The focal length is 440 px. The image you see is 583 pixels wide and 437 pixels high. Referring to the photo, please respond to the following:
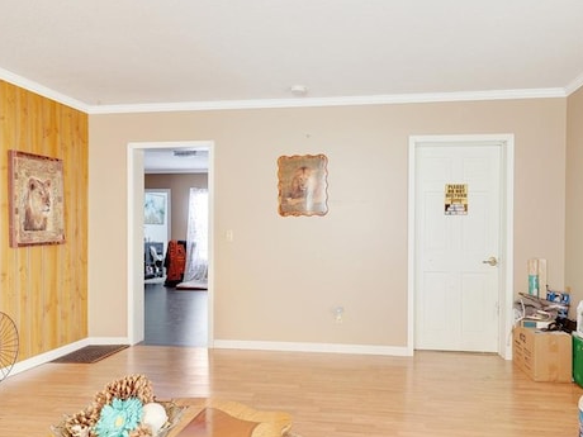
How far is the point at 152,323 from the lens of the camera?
19.2ft

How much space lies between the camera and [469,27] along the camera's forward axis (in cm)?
275

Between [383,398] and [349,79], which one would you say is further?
[349,79]

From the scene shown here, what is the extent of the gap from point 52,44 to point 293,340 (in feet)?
10.6

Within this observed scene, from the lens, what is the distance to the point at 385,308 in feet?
14.0

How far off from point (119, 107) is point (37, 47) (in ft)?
4.94

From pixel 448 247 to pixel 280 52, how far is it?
2.47 metres

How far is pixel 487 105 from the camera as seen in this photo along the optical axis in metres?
4.07

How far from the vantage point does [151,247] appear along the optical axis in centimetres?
1017

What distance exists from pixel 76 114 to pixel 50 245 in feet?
4.53

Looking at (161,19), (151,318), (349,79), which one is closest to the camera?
(161,19)

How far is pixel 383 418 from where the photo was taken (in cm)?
282

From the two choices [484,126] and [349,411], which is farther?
[484,126]

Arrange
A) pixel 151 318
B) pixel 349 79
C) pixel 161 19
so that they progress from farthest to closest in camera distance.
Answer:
pixel 151 318 > pixel 349 79 > pixel 161 19

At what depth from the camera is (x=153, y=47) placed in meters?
3.23

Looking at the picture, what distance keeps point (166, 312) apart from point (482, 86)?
5162 millimetres

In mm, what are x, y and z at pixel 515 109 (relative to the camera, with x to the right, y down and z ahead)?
(2112, -1028, 4018)

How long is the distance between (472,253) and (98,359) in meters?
3.74

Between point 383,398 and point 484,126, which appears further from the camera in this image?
point 484,126

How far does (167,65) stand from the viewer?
3.58 metres

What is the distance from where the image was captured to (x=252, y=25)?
2831 millimetres

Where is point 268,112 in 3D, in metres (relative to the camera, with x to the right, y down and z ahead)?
(-0.23, -1.09, 4.54)

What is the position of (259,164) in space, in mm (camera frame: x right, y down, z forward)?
(-323, -560, 4563)
